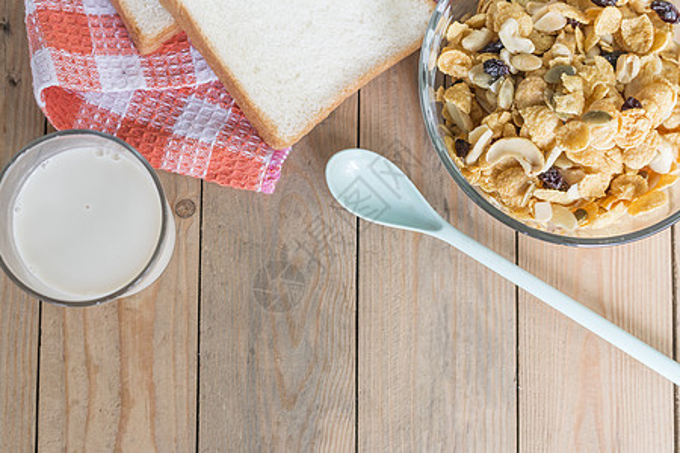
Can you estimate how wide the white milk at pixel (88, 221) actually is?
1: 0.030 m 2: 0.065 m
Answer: 2
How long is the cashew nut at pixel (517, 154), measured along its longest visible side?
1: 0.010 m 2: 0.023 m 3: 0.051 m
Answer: 2
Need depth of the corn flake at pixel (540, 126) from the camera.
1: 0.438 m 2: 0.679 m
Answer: 1
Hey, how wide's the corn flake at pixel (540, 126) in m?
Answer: 0.017 m
